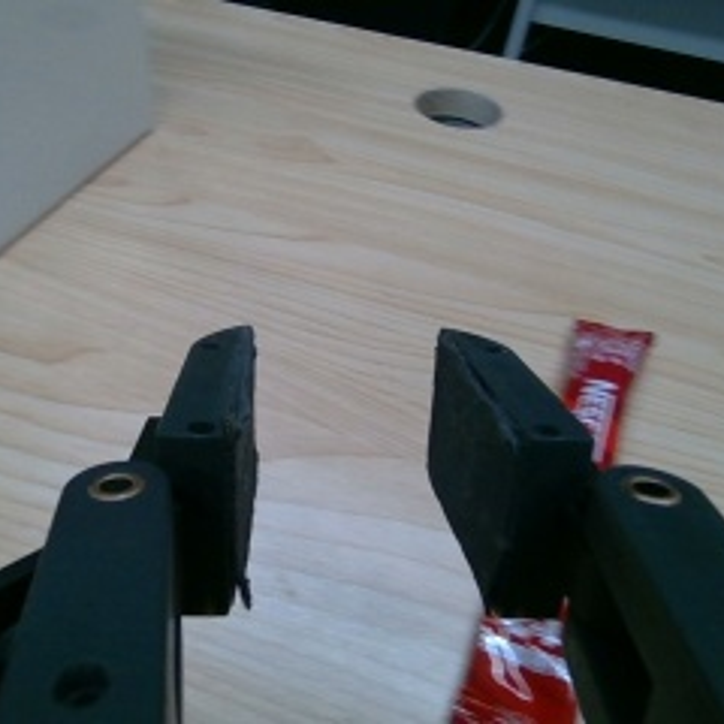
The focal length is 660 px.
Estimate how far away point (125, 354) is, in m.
0.228
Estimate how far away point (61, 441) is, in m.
0.201
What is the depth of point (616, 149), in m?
0.348
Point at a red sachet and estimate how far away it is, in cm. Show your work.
Position in the image: (610, 351)
Opposite edges: (569, 382), (626, 401)
Apparent span = sqrt((626 - 569)**2 + (401 - 382)**2) = 60 px
Actual span ~ 2.0 cm
Distance = focal length * actual span / apparent span = 660 * 2.0 / 60 = 22.0 cm
